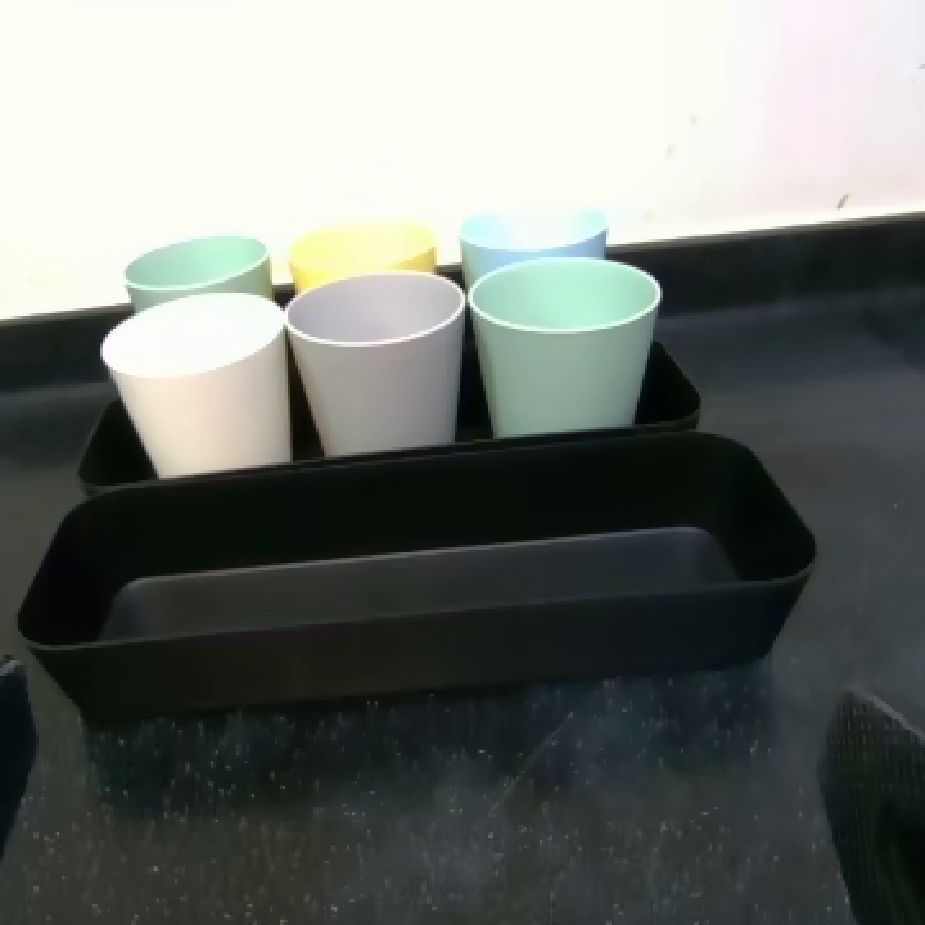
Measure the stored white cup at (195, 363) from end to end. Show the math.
Actual span ≈ 7.7 cm
Endpoints: (187, 299), (209, 472)
Span in the image = √((209 - 187)² + (472 - 299)²) = 174 px
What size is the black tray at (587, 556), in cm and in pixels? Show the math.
Actual span ≈ 26.1 cm
Endpoints: (20, 608), (814, 540)
Span in the image = √((814 - 20)² + (608 - 540)²) = 797 px
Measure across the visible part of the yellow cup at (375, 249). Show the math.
Actual span ≈ 7.2 cm
Endpoints: (290, 263), (432, 240)
Span in the image = √((432 - 290)² + (263 - 240)²) = 144 px
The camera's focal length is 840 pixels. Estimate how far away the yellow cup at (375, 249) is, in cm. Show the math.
Depth = focal length × actual span / span in the image = 840 × 7.2 / 144 = 42.0 cm
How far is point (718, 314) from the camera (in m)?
0.490
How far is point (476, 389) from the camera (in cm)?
37.0
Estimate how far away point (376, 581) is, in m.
0.332
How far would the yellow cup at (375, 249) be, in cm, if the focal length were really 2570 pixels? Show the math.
Depth = focal length × actual span / span in the image = 2570 × 7.2 / 144 = 128.5 cm
